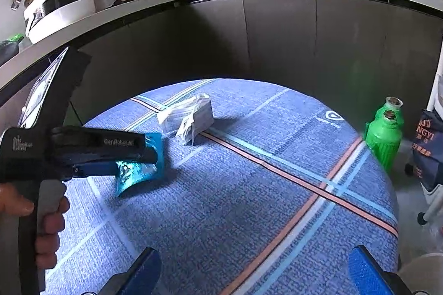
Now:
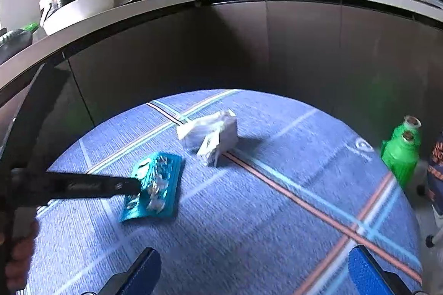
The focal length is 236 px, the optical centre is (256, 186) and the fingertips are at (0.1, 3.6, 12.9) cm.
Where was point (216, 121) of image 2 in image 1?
[191, 104]
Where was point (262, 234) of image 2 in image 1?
[235, 198]
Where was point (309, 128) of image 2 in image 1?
[281, 105]
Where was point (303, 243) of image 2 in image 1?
[273, 203]
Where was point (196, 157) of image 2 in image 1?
[175, 139]
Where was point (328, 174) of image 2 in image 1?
[298, 142]
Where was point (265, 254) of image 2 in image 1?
[237, 214]
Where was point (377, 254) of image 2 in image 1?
[347, 209]
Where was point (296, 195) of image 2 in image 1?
[267, 162]
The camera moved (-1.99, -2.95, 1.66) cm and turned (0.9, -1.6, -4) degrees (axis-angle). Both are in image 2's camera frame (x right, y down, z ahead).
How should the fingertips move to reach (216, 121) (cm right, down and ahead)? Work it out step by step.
In image 1: (191, 104)
Lens distortion: too large to triangulate
Depth ≈ 27.8 cm
Right of the camera ≈ -4.9 cm
Down from the camera ≈ -7.9 cm
Offset = (right, down, depth) - fingertips = (-4.9, -7.9, 27.8) - (0.1, 3.6, 12.9) = (-5.0, -11.5, 14.9) cm
Between the fingers? no
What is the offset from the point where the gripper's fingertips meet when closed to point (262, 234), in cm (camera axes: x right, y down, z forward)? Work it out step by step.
In image 1: (235, 198)
Lens distortion: small
Without the rotation = (235, 198) rotated by (-0.9, 1.6, 4) degrees = (241, 200)
Shift in y = 200 - 234 = -34 px
Pixels from centre = 200 - 186 = 14 px
Depth = (focal length * move down - pixels from centre * move ahead) / shift = (236 * (-2.95) - 14 * 1.66) / (-34) = (-696.2 - 23.24) / (-34) = -719.44 / (-34) = 21.2 cm
Right of the camera = (x - centre x) * depth / focal length = (262 - 256) * 21.2 / 236 = 0.5 cm
Down from the camera = (y - centre y) * depth / focal length = (234 - 186) * 21.2 / 236 = 4.3 cm
Offset = (right, down, depth) - fingertips = (0.5, 4.3, 21.2) - (0.1, 3.6, 12.9) = (0.4, 0.7, 8.3) cm
Between the fingers? no
